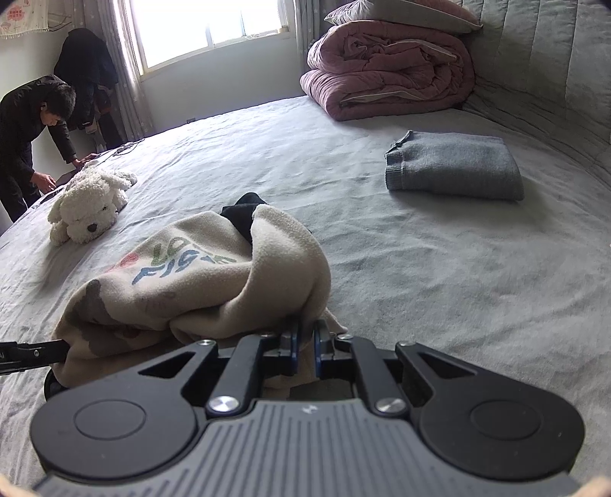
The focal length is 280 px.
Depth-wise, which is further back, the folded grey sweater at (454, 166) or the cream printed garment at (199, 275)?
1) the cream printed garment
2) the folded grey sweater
2

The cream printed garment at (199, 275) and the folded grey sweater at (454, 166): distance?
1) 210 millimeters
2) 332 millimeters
2

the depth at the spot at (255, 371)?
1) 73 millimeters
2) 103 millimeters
1

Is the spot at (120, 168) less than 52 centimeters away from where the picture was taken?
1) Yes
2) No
2

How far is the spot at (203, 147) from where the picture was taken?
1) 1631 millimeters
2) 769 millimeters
2

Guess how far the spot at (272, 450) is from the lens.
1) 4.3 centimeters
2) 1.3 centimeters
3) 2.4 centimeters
1

